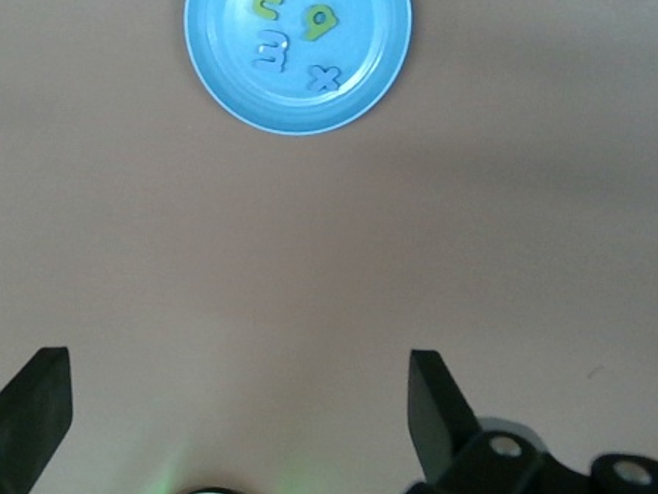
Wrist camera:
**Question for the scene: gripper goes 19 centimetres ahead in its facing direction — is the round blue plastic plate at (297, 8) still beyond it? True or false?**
true

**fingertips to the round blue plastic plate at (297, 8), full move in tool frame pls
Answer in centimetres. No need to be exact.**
3 centimetres right / 17 centimetres up / 37 centimetres forward

